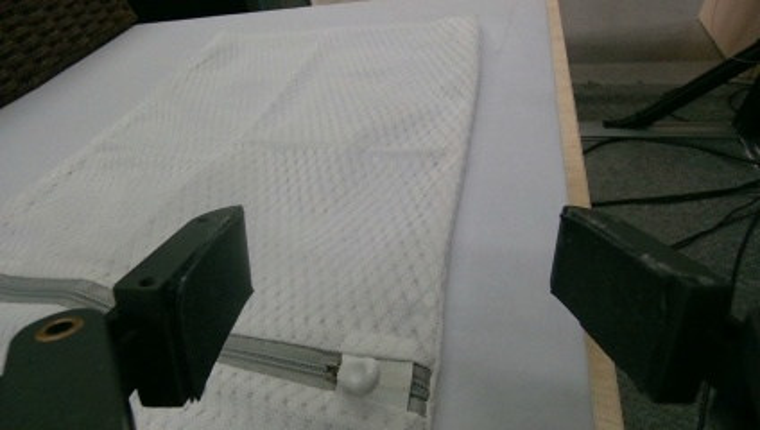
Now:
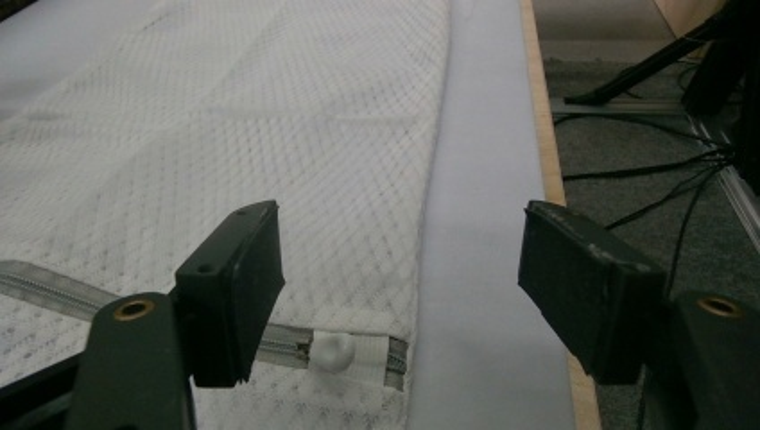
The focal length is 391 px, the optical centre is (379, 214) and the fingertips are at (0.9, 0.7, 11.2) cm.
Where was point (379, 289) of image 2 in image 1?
[405, 316]
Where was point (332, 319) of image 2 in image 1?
[359, 344]
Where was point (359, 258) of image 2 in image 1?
[387, 286]
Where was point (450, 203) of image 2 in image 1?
[477, 233]
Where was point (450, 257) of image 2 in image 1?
[475, 286]
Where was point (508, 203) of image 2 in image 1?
[534, 233]
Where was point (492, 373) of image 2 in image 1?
[514, 404]
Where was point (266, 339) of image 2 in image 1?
[298, 360]
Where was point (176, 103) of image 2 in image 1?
[222, 135]
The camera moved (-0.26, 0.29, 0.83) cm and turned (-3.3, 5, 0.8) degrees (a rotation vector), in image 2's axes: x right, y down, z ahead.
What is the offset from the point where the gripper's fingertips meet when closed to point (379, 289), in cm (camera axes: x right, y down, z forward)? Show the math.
Match in image 1: (405, 316)
Lens distortion: small
Corrected for the turn = (405, 316) rotated by (3.3, -5, -0.8) degrees = (372, 292)
Shift in x = 372 − 379 = -7 px, too small to triangulate
Depth ≈ 14.4 cm
Right of the camera = (x − centre x) × depth ÷ focal length = (379 − 379) × 14.4 ÷ 391 = 0.0 cm
Down from the camera = (y − centre y) × depth ÷ focal length = (289 − 214) × 14.4 ÷ 391 = 2.8 cm
Offset = (right, down, depth) − fingertips = (0.0, 2.8, 14.4) − (0.9, 0.7, 11.2) = (-0.9, 2.1, 3.2) cm
Between the fingers? no
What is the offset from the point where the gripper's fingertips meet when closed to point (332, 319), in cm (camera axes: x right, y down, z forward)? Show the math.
Match in image 1: (359, 344)
Lens distortion: small
Corrected for the turn = (359, 344) rotated by (3.3, -5, -0.8) degrees = (327, 321)
Shift in x = 327 − 332 = -5 px, too small to triangulate
Depth ≈ 13.9 cm
Right of the camera = (x − centre x) × depth ÷ focal length = (332 − 379) × 13.9 ÷ 391 = -1.7 cm
Down from the camera = (y − centre y) × depth ÷ focal length = (319 − 214) × 13.9 ÷ 391 = 3.7 cm
Offset = (right, down, depth) − fingertips = (-1.7, 3.7, 13.9) − (0.9, 0.7, 11.2) = (-2.6, 3.0, 2.7) cm
Between the fingers? no
